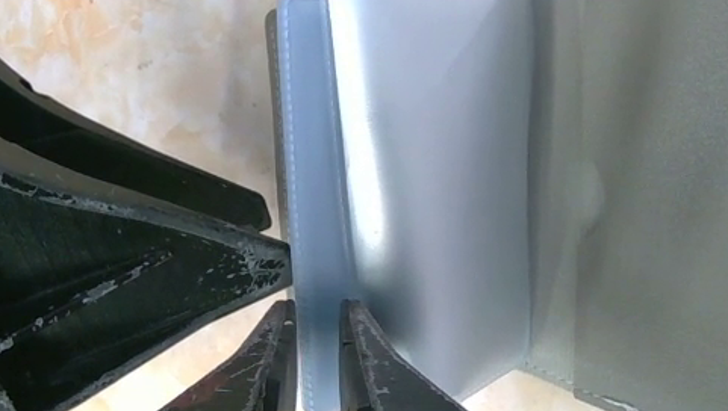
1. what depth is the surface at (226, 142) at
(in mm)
235 millimeters
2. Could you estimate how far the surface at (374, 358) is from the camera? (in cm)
10.5 centimeters
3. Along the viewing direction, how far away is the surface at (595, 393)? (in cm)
17.2 centimeters
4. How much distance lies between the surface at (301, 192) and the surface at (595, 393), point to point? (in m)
0.097 meters
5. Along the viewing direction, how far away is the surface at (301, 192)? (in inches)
5.4 inches
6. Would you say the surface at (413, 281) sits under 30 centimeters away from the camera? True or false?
True
